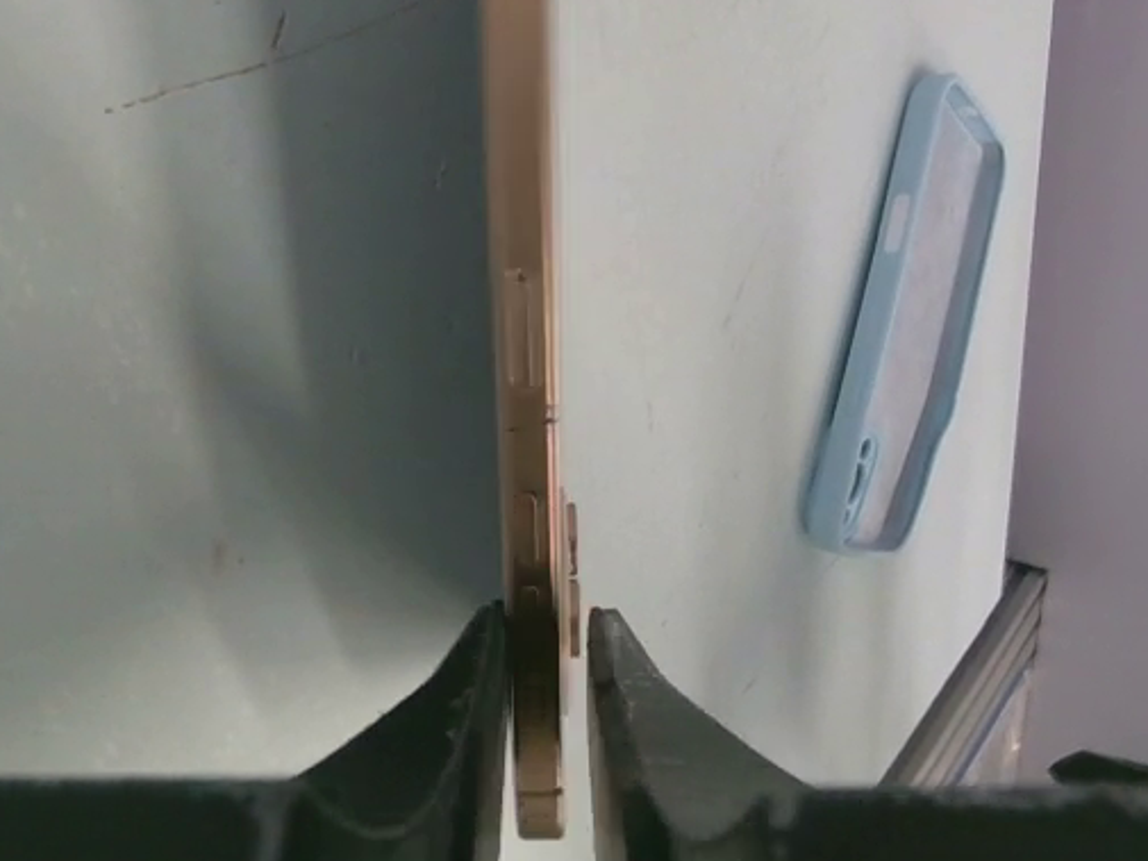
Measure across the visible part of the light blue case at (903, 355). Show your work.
Physical size ≈ 17.3 cm
Edges: (853, 551), (971, 98)
Size in the image = √((971 − 853)² + (551 − 98)²) = 468 px
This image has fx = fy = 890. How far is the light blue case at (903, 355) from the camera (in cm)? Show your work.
Depth = focal length × physical size / size in the image = 890 × 17.3 / 468 = 32.9 cm
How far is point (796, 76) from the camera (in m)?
0.245
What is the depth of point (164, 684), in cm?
15.2
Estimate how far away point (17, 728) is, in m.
0.135
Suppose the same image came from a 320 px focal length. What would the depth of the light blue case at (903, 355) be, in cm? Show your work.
Depth = focal length × physical size / size in the image = 320 × 17.3 / 468 = 11.8 cm
